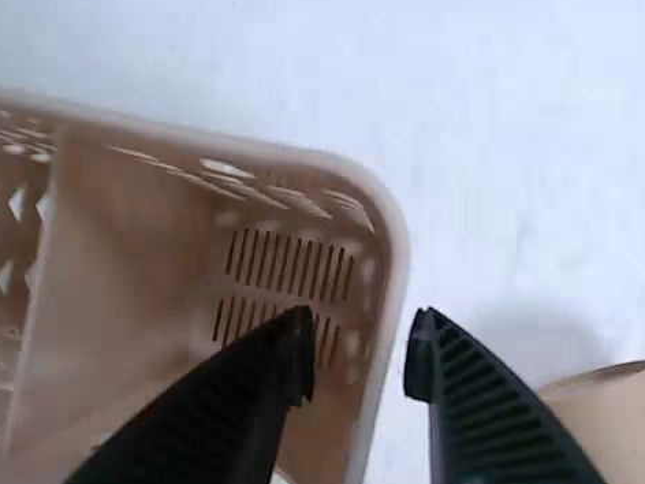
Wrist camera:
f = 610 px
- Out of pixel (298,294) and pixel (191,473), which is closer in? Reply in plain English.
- Pixel (191,473) is closest.
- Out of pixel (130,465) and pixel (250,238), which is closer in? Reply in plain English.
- Pixel (130,465) is closest.
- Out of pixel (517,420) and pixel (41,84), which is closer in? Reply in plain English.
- Pixel (517,420) is closest.
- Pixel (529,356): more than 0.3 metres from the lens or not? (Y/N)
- N.
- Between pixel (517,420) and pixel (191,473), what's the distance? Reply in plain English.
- ~0.051 metres
